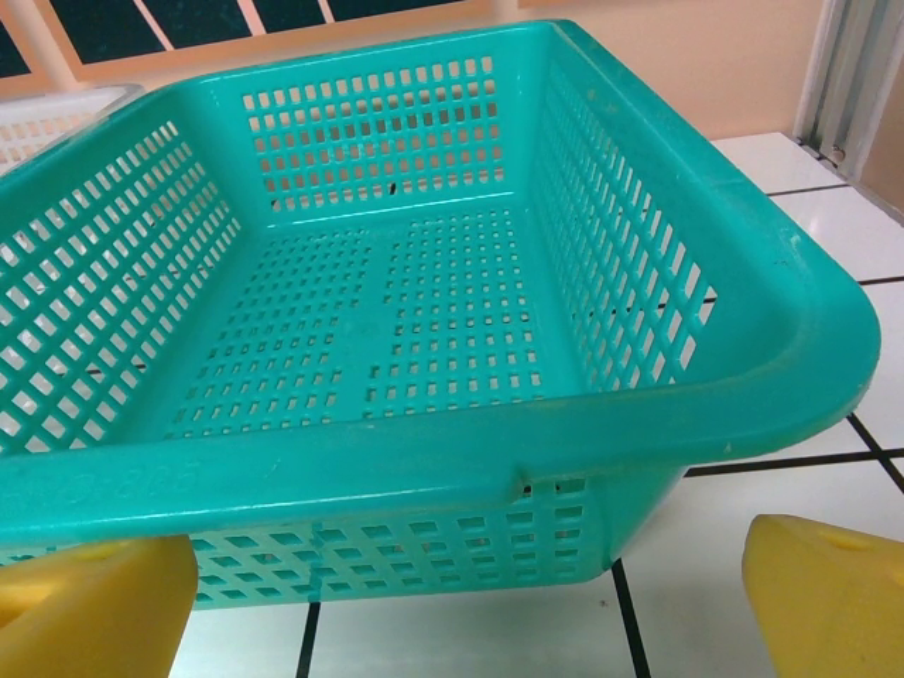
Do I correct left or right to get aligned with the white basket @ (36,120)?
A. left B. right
A

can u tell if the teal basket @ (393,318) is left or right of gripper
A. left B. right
A

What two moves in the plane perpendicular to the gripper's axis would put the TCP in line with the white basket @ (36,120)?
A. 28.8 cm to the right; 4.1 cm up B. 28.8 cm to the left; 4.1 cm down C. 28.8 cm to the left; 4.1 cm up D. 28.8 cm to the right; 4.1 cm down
C

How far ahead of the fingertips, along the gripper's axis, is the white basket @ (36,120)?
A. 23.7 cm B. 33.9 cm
B

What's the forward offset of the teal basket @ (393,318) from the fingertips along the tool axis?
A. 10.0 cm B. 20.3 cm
B

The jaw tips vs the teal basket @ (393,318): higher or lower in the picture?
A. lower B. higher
A

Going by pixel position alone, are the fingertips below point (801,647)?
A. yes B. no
B

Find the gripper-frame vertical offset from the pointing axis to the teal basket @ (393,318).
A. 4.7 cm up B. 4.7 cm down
B

